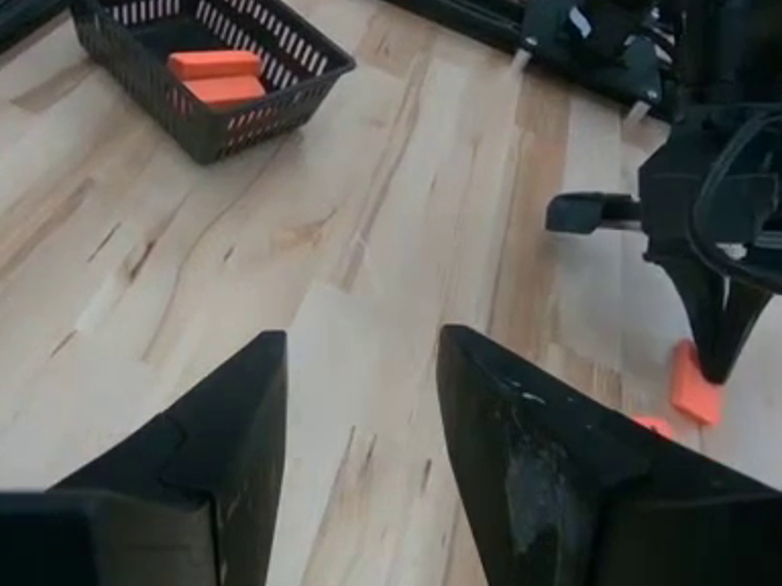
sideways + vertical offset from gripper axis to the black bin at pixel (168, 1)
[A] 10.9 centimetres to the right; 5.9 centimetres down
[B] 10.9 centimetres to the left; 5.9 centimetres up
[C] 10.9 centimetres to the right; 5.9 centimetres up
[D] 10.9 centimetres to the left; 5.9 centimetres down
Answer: B
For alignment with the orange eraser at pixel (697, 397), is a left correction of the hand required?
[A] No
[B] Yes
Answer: A
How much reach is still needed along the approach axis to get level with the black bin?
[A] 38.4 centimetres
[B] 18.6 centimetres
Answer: A
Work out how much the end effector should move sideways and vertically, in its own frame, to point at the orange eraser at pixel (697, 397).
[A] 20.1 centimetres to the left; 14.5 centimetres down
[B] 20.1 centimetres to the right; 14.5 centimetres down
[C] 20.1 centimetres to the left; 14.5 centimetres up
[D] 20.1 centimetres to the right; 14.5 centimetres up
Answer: B
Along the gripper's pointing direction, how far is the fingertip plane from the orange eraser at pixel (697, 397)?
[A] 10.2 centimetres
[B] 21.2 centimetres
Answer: B
